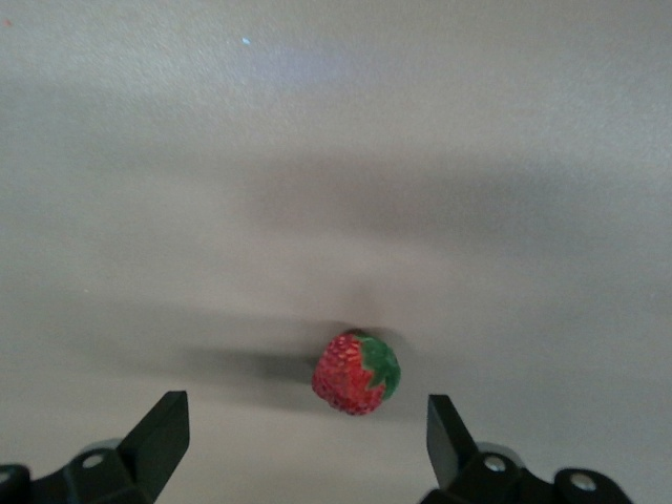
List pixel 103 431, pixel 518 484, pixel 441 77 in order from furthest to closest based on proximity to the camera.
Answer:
1. pixel 103 431
2. pixel 441 77
3. pixel 518 484

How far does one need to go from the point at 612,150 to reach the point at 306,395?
0.160 meters

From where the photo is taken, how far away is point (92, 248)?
0.537ft

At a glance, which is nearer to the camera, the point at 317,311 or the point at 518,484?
the point at 518,484

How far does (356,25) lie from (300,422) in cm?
16.7

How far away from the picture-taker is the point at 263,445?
0.632 feet

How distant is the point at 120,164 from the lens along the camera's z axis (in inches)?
6.05

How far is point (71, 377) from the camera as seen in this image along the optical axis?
0.598 ft

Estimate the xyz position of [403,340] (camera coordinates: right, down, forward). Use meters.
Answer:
(0.028, 0.038, 0.176)

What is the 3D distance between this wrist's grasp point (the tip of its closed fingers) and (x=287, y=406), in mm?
28

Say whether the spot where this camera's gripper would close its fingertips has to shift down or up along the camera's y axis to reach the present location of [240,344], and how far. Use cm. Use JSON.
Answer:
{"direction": "up", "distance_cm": 2.0}

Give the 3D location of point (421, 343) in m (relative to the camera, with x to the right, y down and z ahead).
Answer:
(0.036, 0.039, 0.176)

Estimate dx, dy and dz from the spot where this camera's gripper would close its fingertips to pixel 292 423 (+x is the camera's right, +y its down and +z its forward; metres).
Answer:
(-0.011, 0.020, 0.025)

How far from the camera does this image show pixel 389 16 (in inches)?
5.42

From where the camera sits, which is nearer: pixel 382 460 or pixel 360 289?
pixel 360 289

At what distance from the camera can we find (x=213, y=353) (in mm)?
178

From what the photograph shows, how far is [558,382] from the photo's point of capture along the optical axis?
0.597 feet

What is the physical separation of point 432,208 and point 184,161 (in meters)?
0.096

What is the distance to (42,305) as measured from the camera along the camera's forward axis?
171 mm

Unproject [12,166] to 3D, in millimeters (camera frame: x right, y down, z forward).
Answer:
(-125, -33, 154)

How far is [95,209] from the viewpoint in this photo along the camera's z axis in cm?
15.9

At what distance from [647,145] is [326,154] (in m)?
0.120

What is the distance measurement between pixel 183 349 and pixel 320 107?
0.117 meters

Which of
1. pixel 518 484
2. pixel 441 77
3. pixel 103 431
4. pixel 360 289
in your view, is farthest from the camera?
pixel 103 431

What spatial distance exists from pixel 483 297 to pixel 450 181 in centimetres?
5.1

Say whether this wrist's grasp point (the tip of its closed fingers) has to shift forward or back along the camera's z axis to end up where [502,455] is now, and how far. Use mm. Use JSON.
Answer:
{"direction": "back", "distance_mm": 58}
